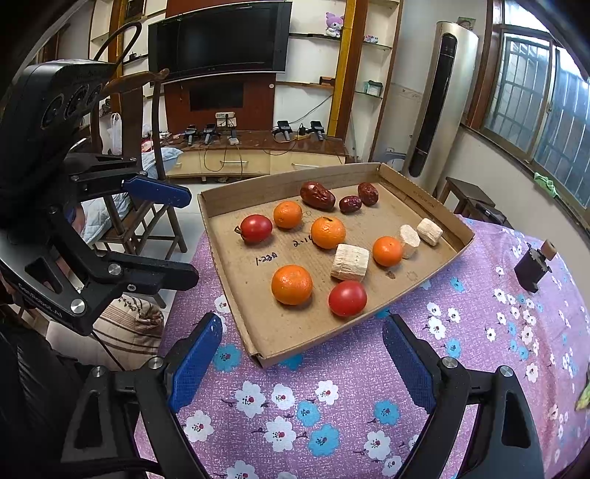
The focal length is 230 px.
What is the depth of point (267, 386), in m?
0.150
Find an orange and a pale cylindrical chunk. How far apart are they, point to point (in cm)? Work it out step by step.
Orange: pixel (291, 285), depth ≈ 17.7 cm
Pale cylindrical chunk: pixel (351, 260), depth ≈ 19.7 cm
Offset across the image ≈ 5.5 cm
Depth offset = 19.7 - 17.7 = 2.0 cm
Straight-line distance = sqrt(offset across the image^2 + depth offset^2) = sqrt(5.5^2 + 2.0^2) = 5.9 cm
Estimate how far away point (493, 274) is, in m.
0.258
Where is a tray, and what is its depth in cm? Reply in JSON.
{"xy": [275, 331], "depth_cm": 17.6}
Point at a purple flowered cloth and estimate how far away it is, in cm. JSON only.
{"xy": [335, 411], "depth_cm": 14.1}
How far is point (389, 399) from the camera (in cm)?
14.9
